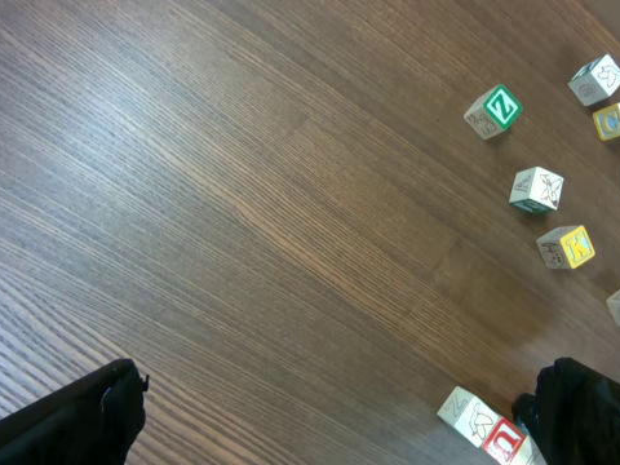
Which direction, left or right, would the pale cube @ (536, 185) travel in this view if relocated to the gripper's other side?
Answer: Left.
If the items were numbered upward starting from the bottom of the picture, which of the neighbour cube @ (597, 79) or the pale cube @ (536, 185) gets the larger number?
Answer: The neighbour cube.
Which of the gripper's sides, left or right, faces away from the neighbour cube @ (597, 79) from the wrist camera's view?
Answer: Left.
